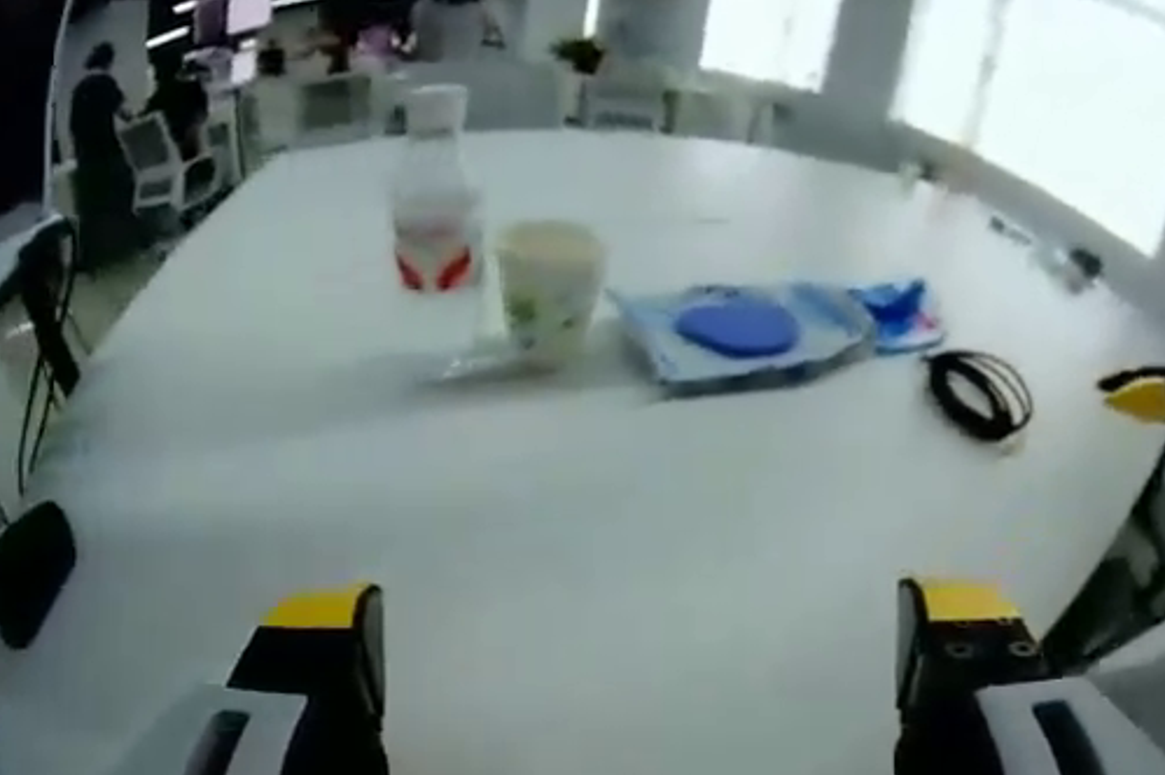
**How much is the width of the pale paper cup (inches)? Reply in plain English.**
Maybe 2.3 inches.

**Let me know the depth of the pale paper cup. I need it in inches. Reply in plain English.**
About 10.8 inches from the camera.

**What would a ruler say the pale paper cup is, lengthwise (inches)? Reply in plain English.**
around 3.9 inches

